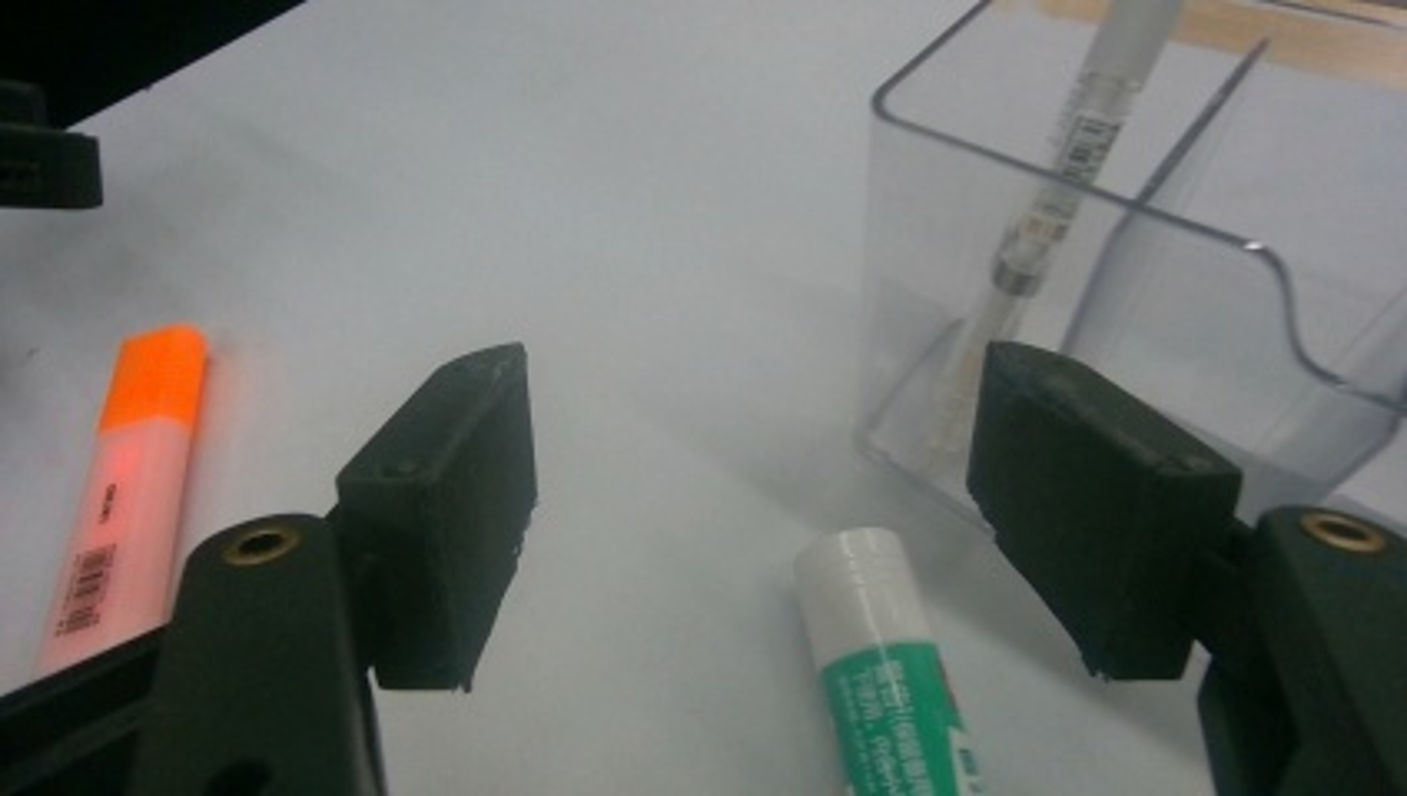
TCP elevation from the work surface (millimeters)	76
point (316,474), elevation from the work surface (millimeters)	0
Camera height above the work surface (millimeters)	171
